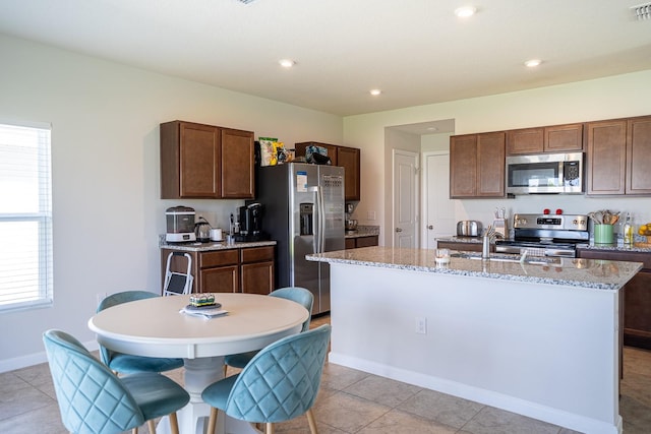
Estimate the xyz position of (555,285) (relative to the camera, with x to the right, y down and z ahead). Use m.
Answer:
(1.27, 0.38, 2.54)

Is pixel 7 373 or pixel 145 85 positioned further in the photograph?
pixel 145 85

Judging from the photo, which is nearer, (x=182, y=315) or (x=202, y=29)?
(x=182, y=315)

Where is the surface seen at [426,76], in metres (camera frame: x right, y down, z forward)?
(1.01, -1.41, 4.62)

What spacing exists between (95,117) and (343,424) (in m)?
3.27

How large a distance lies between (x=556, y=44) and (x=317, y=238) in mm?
2885

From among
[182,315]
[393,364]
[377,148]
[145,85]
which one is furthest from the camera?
[377,148]

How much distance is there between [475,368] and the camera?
2969 mm

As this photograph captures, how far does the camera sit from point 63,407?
1771mm

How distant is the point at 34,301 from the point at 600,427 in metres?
4.06

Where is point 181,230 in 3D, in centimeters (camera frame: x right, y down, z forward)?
(-140, 13, 448)

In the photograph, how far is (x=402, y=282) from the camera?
10.8 feet

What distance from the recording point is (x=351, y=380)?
332cm

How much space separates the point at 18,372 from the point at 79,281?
812 mm

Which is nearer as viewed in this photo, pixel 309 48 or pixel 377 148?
pixel 309 48

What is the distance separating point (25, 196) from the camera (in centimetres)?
368

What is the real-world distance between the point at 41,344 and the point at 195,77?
2.78m

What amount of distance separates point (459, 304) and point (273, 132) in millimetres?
3456

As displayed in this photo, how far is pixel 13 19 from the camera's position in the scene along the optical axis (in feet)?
10.5

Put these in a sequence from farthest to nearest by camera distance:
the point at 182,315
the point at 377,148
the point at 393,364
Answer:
1. the point at 377,148
2. the point at 393,364
3. the point at 182,315

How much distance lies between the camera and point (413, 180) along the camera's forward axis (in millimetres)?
7180

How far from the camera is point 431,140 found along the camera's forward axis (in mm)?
7242

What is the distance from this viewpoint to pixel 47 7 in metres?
3.00
